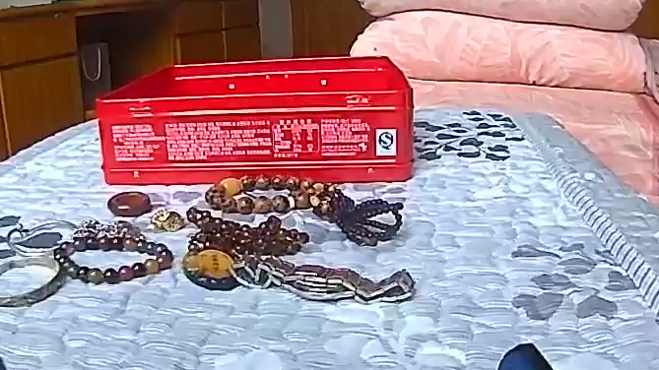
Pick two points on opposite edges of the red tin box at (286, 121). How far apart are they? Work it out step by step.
Physical size ~ 23.9 cm
Endpoints: (98, 125), (413, 119)
Size in the image = sqrt((413 - 98)**2 + (125 - 119)**2) = 315 px
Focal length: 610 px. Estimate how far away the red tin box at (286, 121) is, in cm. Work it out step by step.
Depth = focal length * physical size / size in the image = 610 * 23.9 / 315 = 46.3 cm
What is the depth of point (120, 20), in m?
2.591
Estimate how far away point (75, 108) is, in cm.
214.3
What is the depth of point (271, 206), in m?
0.395
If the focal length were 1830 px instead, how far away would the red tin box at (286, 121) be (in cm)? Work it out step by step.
Depth = focal length * physical size / size in the image = 1830 * 23.9 / 315 = 138.8 cm
